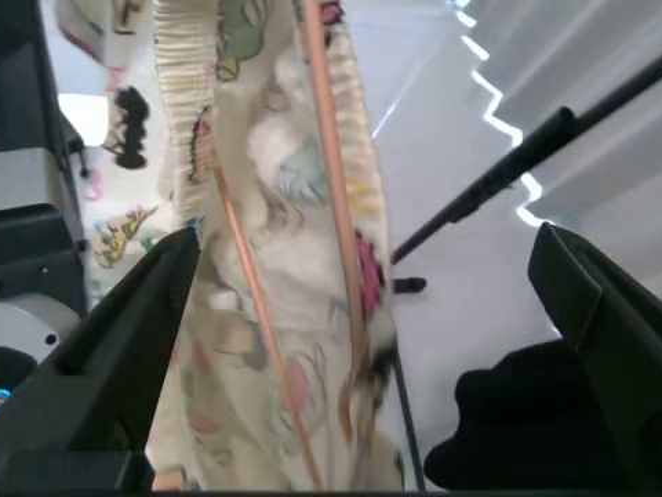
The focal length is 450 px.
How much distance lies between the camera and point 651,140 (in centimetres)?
112.3

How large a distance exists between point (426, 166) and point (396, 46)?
457 mm

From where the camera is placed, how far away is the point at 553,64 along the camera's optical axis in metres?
1.36

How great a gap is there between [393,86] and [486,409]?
3.532ft

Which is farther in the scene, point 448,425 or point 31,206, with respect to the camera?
point 448,425

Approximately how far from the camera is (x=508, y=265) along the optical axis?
4.369 ft

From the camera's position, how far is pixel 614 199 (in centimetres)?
125.9

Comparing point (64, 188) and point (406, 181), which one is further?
point (406, 181)

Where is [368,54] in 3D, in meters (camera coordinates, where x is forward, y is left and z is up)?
(1.454, -0.124, 0.636)

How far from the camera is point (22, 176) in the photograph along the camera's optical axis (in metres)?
0.34

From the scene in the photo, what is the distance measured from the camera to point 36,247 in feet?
1.14

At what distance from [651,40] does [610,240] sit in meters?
0.52

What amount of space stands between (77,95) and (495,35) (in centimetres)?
132.8

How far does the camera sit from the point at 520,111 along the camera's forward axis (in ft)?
4.90

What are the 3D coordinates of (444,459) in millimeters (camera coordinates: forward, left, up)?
(716, -184, -341)

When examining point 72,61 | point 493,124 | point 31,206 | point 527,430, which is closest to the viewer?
point 31,206

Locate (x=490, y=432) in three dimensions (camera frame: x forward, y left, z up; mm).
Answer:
(649, -234, -271)

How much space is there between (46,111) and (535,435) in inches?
24.99

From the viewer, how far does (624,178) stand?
1.21m

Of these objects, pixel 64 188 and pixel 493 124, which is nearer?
pixel 64 188

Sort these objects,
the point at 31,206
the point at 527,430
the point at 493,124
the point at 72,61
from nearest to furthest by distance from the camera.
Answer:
the point at 31,206 → the point at 527,430 → the point at 72,61 → the point at 493,124

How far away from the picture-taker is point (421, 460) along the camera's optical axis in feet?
3.56

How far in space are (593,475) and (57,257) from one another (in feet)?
1.77
